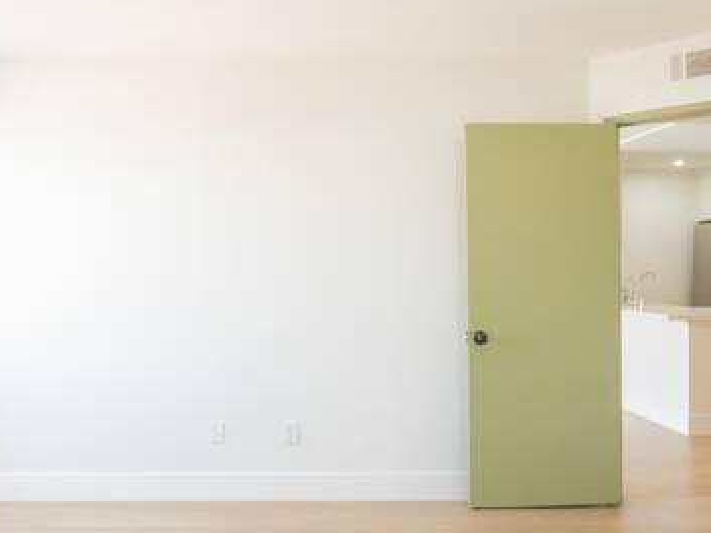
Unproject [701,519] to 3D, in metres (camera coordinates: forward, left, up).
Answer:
(4.06, -1.76, -1.30)

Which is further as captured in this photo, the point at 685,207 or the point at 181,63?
the point at 685,207

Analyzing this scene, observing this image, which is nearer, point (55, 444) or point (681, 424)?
point (55, 444)

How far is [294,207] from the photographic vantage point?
14.0 ft

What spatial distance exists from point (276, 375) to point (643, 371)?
161 inches

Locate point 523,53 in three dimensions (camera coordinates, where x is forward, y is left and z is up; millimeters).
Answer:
(4291, -914, 1171)

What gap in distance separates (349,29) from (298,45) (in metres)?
0.38

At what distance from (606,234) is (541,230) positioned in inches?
13.7

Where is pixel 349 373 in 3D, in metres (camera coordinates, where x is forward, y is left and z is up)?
(4.29, 0.04, -0.61)

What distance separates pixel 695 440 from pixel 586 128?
9.89ft

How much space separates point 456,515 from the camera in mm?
4027

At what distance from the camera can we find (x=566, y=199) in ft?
13.8

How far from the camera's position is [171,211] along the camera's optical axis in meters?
4.19

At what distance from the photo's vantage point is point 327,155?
14.1 feet

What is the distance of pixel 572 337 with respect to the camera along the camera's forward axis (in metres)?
4.24

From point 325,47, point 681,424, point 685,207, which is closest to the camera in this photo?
point 325,47

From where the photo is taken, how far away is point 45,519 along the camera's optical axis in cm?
376

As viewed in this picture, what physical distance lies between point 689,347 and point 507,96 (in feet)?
10.1

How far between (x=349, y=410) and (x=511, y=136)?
5.73 ft

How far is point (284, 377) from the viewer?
426cm

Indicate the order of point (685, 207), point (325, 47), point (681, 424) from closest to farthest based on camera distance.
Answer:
point (325, 47), point (681, 424), point (685, 207)

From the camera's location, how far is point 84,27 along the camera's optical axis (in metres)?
3.63
